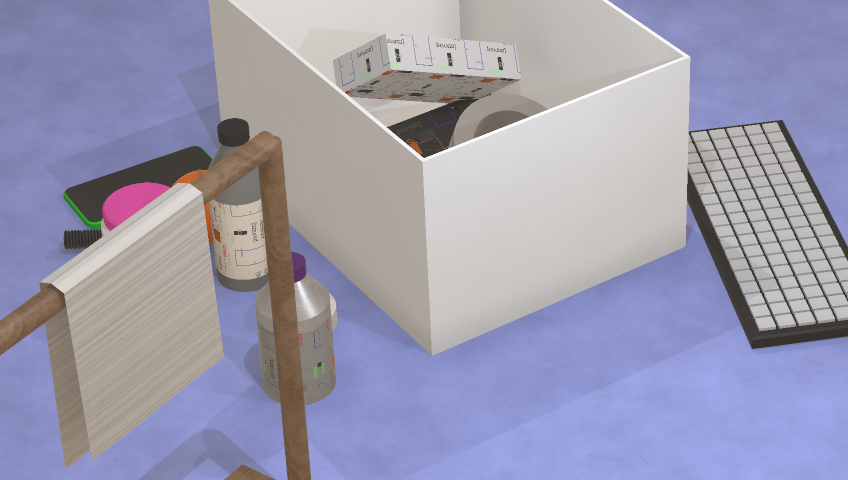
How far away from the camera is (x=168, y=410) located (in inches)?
91.71

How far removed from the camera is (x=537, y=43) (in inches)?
102.74

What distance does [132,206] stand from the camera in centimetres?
242.5

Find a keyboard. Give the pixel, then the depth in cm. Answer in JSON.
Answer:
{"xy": [769, 233], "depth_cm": 248.9}

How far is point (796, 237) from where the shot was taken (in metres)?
2.487

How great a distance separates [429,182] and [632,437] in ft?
0.961

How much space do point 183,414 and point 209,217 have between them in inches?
9.96

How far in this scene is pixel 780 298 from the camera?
7.882ft

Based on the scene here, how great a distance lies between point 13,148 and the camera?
270.0 centimetres

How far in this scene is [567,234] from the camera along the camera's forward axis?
2402mm

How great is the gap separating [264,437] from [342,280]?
245 mm

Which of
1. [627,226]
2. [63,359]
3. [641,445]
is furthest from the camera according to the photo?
[627,226]

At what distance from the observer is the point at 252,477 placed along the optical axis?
2230 millimetres

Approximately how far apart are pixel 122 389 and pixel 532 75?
0.865 m

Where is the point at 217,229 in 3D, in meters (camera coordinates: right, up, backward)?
(-0.200, 0.010, -2.442)

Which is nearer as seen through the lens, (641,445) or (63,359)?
(63,359)

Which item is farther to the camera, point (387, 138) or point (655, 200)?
point (655, 200)

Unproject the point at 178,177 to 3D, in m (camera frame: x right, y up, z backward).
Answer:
(-0.255, 0.065, -2.627)
